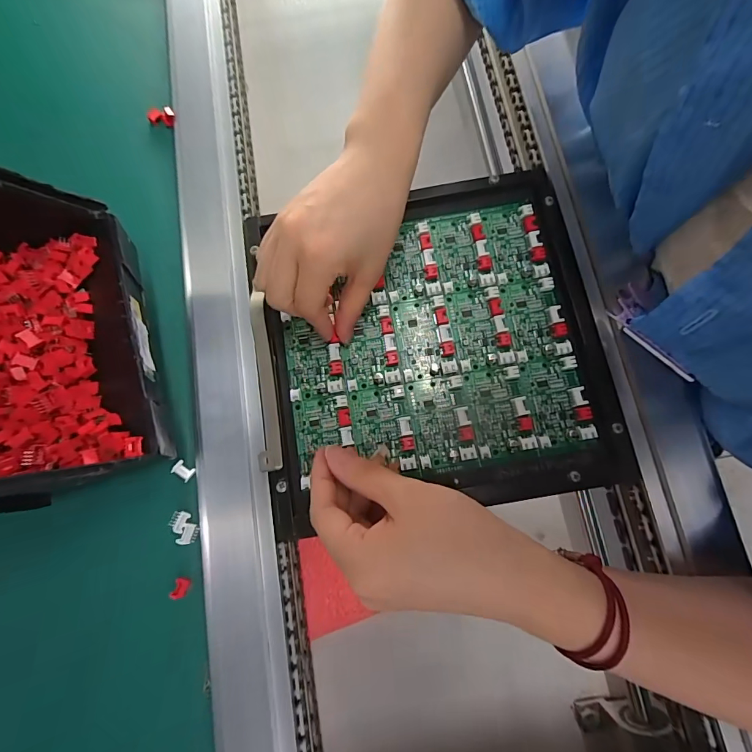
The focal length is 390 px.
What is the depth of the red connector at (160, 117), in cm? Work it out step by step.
Edge pixels: (146, 117), (175, 117)
Physical size ≈ 2.3 cm
Size in pixels = 175 - 146 = 29 px
Depth = focal length × physical size / size in pixels = 390 × 2.3 / 29 = 30.9 cm
